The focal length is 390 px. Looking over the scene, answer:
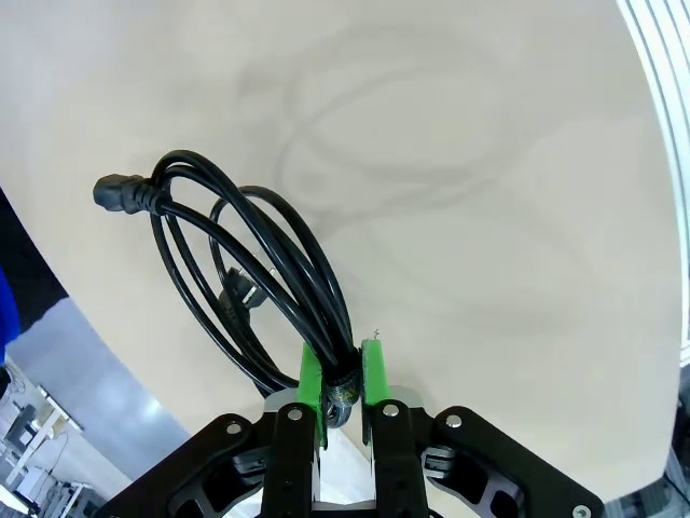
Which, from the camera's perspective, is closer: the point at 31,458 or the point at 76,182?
the point at 76,182

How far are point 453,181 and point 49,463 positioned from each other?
4710 millimetres

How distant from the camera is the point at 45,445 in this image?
8.842ft

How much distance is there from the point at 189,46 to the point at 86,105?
0.388 ft

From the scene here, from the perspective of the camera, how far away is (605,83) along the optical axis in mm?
209

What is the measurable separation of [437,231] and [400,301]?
68 millimetres

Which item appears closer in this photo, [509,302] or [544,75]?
[544,75]

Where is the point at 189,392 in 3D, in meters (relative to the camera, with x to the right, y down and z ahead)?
(-0.183, 0.148, 0.420)

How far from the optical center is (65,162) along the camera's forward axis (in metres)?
0.301

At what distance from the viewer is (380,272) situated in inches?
12.07

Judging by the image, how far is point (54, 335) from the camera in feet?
6.052

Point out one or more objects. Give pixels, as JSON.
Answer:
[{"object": "power cable coil", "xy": [292, 271]}]

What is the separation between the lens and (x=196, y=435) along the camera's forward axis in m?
0.097

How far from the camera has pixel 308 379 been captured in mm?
127

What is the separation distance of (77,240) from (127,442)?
2649mm

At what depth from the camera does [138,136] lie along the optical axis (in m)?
0.280

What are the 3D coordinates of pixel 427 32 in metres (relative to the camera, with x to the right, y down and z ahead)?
(0.054, -0.151, 0.218)

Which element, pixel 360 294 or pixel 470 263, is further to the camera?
pixel 360 294
